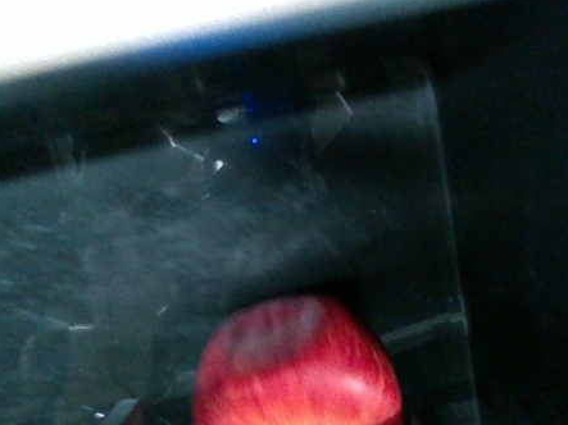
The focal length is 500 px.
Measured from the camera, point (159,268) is 18.6cm away.
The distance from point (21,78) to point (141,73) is 2.9cm.
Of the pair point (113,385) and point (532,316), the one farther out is point (113,385).
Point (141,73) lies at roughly 12.6cm from the camera.
